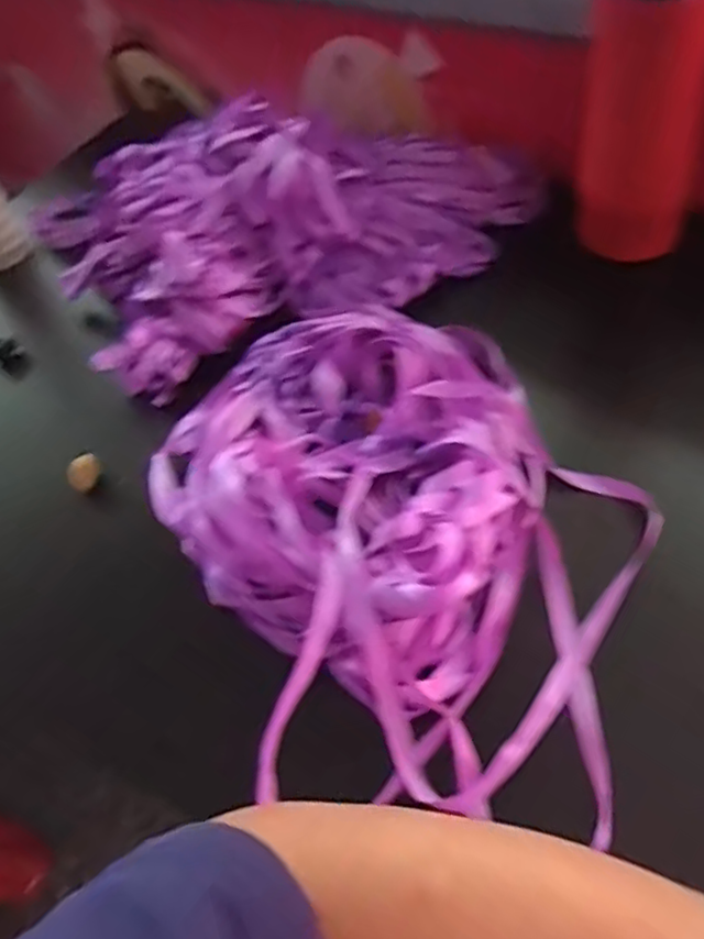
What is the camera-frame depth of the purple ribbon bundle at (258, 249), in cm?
53.7
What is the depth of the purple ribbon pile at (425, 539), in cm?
37.9
